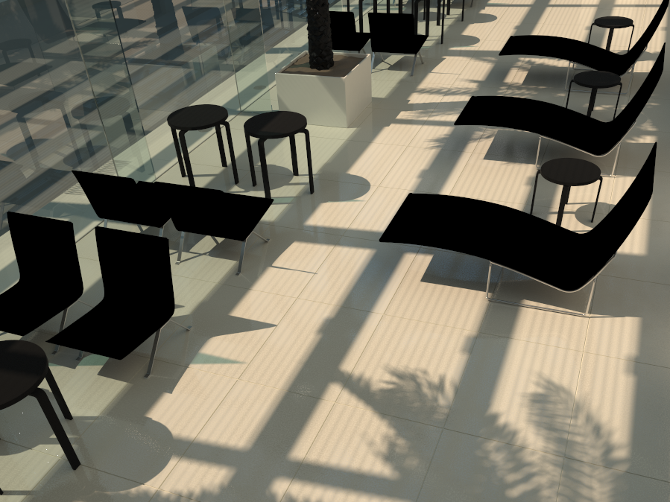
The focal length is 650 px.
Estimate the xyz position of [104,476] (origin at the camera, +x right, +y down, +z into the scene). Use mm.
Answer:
(-1574, 1520, 4225)

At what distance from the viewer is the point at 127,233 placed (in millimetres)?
5281

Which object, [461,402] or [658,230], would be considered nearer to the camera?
[461,402]

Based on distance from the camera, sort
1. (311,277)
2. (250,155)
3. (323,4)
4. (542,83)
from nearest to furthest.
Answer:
(311,277) < (250,155) < (323,4) < (542,83)

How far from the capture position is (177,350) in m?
5.34

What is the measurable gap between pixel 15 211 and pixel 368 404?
386 cm

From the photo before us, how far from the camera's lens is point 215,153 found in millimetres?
8733

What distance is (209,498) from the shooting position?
13.2ft

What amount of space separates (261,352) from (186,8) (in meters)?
4.98

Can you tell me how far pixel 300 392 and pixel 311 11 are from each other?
5.80m

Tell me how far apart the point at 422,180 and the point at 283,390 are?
367cm

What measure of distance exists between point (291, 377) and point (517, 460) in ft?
5.94

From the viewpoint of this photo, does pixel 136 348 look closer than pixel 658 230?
Yes

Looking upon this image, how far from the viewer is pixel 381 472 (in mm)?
4123

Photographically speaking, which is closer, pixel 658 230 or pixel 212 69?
pixel 658 230

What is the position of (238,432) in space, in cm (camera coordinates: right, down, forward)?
(-69, 129, 451)

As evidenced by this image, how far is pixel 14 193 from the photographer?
6.18m

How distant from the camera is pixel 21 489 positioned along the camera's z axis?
4.17 metres

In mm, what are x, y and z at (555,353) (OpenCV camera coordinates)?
(1727, 796, 5040)

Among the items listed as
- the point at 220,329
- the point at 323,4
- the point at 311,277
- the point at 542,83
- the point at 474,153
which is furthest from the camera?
the point at 542,83

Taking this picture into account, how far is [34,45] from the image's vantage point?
629 centimetres

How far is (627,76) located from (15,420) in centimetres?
939

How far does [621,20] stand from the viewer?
1066 cm
